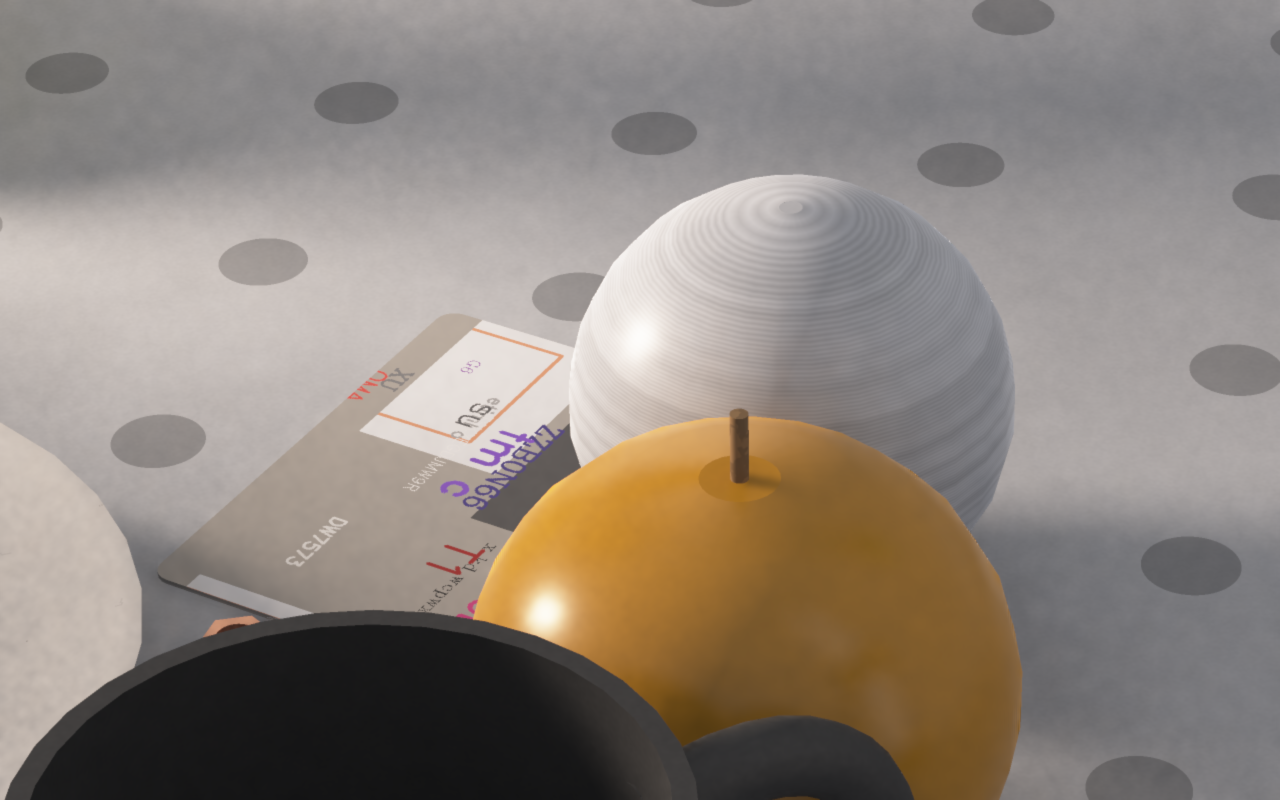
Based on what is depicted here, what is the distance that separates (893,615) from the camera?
0.56 m

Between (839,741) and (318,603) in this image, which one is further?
(318,603)

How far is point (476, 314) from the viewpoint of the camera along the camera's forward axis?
0.74 meters

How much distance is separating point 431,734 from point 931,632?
6.8 centimetres

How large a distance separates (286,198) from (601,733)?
25.9 centimetres

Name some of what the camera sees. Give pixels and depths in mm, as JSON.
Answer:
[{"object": "card", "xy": [397, 484], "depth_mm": 695}]

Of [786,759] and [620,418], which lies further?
[620,418]

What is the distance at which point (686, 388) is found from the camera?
0.62 m

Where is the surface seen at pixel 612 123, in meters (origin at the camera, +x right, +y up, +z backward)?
(-0.005, 0.050, -0.790)

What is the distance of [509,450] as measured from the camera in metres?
0.70

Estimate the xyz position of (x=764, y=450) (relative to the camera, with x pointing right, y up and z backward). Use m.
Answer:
(0.016, -0.007, -0.580)

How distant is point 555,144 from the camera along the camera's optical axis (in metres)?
0.78

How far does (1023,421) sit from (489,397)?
8.7cm

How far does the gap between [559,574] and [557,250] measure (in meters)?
0.19

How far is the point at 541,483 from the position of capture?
0.69 meters

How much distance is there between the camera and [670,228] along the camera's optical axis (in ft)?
2.10

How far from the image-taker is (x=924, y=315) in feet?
2.06

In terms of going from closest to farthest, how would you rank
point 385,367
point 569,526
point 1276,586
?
point 569,526
point 1276,586
point 385,367
